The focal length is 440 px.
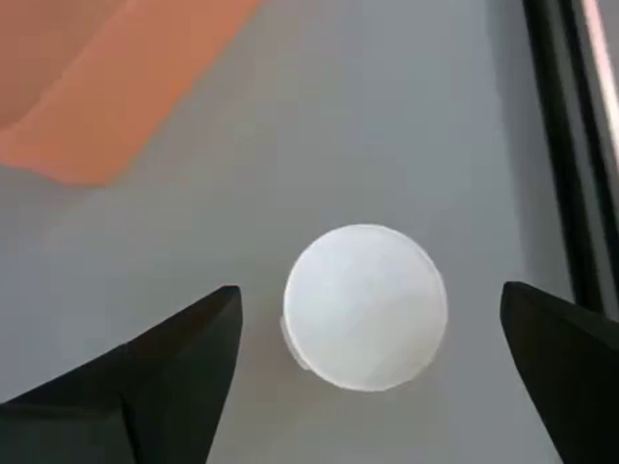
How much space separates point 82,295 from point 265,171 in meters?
0.09

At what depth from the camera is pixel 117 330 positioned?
0.18 m

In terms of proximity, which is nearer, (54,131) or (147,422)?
(147,422)

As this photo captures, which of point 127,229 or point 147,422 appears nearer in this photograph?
point 147,422

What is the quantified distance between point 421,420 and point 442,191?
0.09 m

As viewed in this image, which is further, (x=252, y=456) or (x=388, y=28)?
(x=388, y=28)

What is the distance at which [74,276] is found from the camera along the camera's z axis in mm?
187

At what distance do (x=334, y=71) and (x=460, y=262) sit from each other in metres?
0.10

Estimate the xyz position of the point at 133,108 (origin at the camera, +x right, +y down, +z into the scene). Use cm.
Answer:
(-7.1, -5.0, 18.3)

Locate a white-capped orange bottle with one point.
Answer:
(363, 307)

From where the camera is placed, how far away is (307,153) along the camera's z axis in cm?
18.9

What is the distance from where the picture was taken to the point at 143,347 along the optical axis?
0.244ft

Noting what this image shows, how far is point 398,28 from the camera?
0.20 meters

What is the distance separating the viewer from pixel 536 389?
8.9 centimetres

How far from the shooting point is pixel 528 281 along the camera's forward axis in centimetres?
17.0

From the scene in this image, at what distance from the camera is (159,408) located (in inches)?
2.65

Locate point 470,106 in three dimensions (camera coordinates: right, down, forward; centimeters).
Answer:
(7.1, -5.5, 18.7)

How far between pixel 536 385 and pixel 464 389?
83mm
